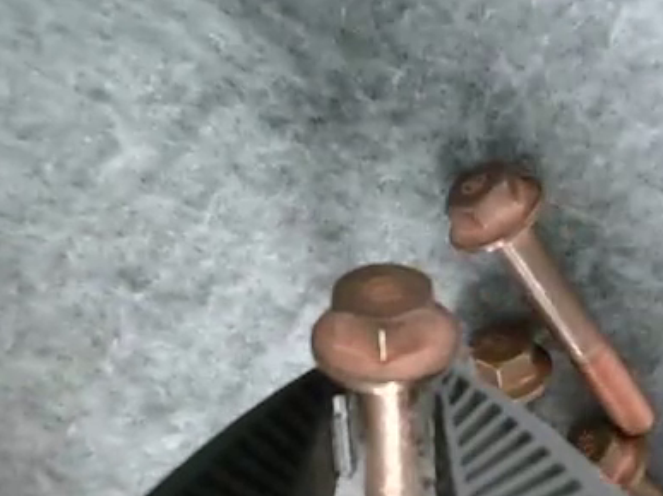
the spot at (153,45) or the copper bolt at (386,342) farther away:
the spot at (153,45)
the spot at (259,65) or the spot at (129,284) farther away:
the spot at (129,284)
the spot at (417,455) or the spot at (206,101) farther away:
the spot at (206,101)
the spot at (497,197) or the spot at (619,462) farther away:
the spot at (619,462)
